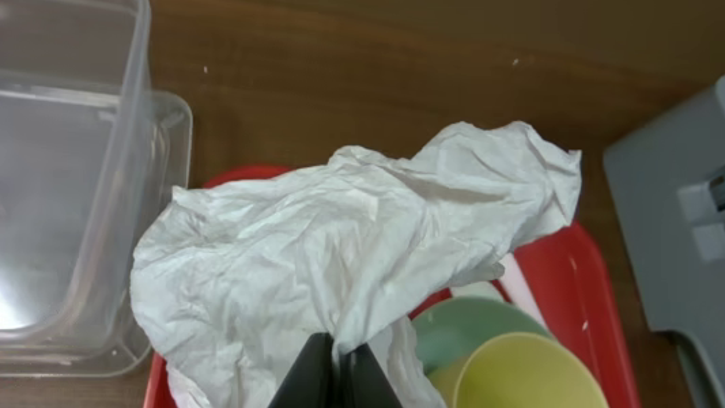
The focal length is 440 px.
[INFO] the spot at pixel (622, 34) depth estimate: 43.0 cm
[INFO] the spot at pixel (234, 155) depth value: 31.3 cm
[INFO] camera-to-spot at pixel (127, 339) distance: 24.0 cm
[INFO] proximity winner the spot at pixel (44, 94) vs the spot at pixel (527, 33): the spot at pixel (44, 94)
[INFO] the spot at pixel (698, 74) depth value: 48.2 cm
[INFO] the spot at pixel (694, 240) ↔ the spot at pixel (698, 74) distance: 27.1 cm
[INFO] distance camera to the spot at pixel (694, 240): 31.0 cm
